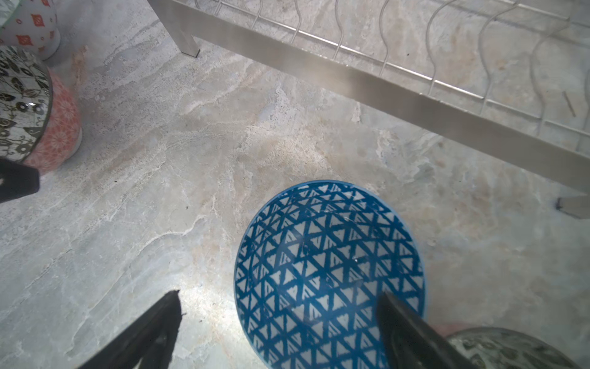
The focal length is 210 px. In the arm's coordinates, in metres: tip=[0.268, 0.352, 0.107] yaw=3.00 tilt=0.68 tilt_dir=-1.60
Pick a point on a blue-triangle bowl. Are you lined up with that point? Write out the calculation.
Blue-triangle bowl: at (319, 249)
Where the gripper would land if it went straight down: (285, 271)
Error right in the image ≈ 0.028 m
Error up in the image ≈ 0.016 m
Image right, in the arm's axes = (cos(yaw), sin(yaw)) = (cos(3.00), sin(3.00)) = (-0.990, 0.141)
Image up, in the arm's axes = (-sin(yaw), cos(yaw)) = (-0.141, -0.990)
Move = error right × image right + error up × image up = 0.028 × (-0.990, 0.141) + 0.016 × (-0.141, -0.990) = (-0.030, -0.012) m
Goal = tip + move = (0.268, 0.352) + (-0.030, -0.012) = (0.238, 0.340) m
Length of the move = √((-0.030)² + (-0.012)²) = 0.032 m
Lined up (within 0.02 m)? 0.032 ≥ 0.02, so no
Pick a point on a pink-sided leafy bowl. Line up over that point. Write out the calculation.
Pink-sided leafy bowl: at (35, 105)
Where the gripper would land if it went straight down: (285, 271)
Error right in the image ≈ -0.262 m
Error up in the image ≈ 0.154 m
Image right, in the arm's axes = (cos(yaw), sin(yaw)) = (cos(3.00), sin(3.00)) = (-0.990, 0.141)
Image up, in the arm's axes = (-sin(yaw), cos(yaw)) = (-0.141, -0.990)
Move = error right × image right + error up × image up = -0.262 × (-0.990, 0.141) + 0.154 × (-0.141, -0.990) = (0.238, -0.189) m
Goal = tip + move = (0.268, 0.352) + (0.238, -0.189) = (0.506, 0.163) m
Length of the move = √(0.238² + (-0.189)²) = 0.304 m
Already lined up (within 0.02 m)? 0.304 ≥ 0.02, so no
